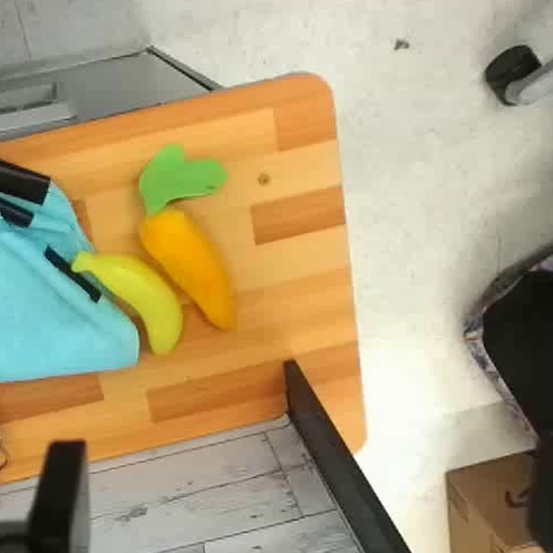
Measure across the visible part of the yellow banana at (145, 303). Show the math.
True size ~ 7.8 cm
Opposite edges: (99, 253), (179, 339)
Size in pixels = sqrt((179 - 99)**2 + (339 - 253)**2) = 117 px
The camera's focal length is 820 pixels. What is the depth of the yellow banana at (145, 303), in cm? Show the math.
Distance = focal length * true size / size in pixels = 820 * 7.8 / 117 = 54.7 cm
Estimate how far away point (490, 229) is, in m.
1.158
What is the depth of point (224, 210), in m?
0.539
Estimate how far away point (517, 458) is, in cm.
133.0
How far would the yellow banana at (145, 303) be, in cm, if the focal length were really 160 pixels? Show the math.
Distance = focal length * true size / size in pixels = 160 * 7.8 / 117 = 10.7 cm
